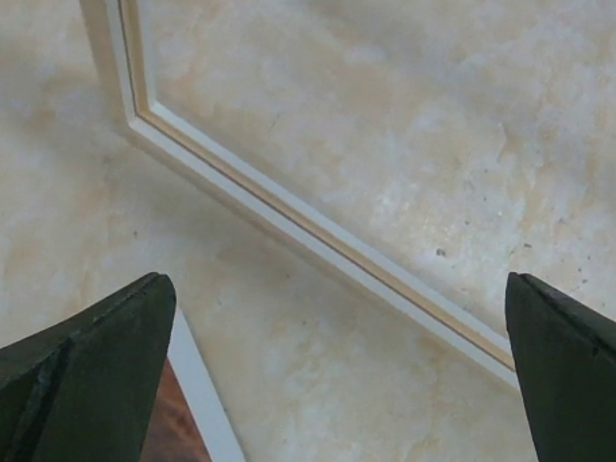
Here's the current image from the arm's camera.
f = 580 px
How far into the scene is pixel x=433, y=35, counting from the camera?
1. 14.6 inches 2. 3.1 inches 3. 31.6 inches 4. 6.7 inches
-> 1
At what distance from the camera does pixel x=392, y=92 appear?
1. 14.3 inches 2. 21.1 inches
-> 1
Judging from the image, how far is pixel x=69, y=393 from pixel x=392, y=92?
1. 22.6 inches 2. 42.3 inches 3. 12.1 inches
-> 3
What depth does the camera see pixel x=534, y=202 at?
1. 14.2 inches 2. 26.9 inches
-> 1
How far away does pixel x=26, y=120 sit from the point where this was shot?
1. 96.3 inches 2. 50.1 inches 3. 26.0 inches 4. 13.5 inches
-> 4
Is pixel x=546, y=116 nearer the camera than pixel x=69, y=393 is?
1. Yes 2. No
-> 2
